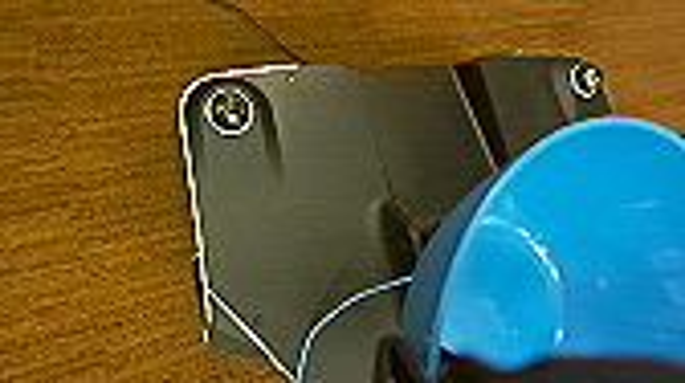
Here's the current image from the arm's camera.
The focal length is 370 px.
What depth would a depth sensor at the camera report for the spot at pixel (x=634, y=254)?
17.5cm
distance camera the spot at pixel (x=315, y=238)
41.7cm
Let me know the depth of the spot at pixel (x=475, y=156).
54.9cm
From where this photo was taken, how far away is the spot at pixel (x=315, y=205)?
42.7cm
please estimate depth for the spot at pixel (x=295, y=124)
44.8cm
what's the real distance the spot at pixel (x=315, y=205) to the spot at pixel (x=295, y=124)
10.4cm
